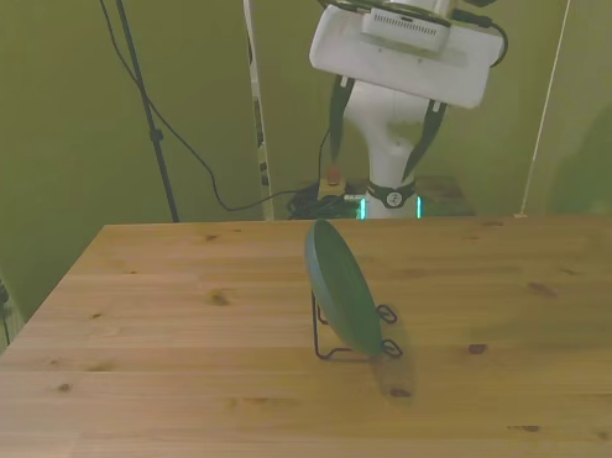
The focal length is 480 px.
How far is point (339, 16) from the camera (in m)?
0.527
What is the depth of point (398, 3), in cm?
49.5
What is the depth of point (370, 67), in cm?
53.6
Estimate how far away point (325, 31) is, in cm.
53.3
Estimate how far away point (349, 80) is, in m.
0.551
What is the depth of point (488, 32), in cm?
51.7
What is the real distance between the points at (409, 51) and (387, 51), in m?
0.024
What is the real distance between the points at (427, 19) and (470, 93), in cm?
9.0
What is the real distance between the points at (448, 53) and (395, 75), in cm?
6.0
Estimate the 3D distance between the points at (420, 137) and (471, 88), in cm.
7.4
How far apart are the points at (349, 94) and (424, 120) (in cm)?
9.2
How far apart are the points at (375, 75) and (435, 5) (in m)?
0.092
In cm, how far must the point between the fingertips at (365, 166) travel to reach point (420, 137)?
7.4
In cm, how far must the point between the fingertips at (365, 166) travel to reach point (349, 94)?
8.6
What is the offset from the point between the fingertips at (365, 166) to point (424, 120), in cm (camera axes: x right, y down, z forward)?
6.4, -4.5, -3.8
